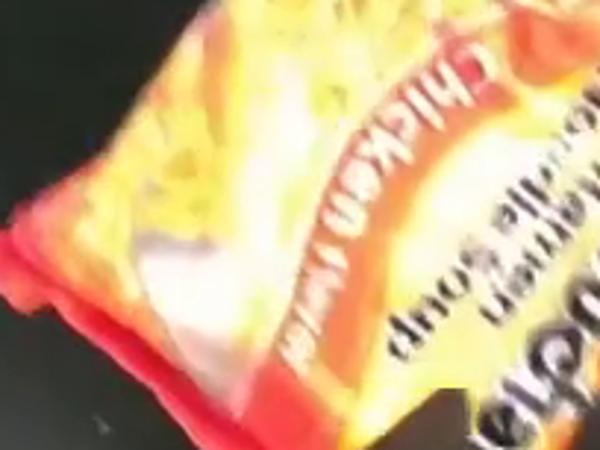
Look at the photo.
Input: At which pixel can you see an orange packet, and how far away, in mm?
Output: [395, 239], 184 millimeters
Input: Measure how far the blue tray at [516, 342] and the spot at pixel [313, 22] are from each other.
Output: No blue tray in view, so I can't say.
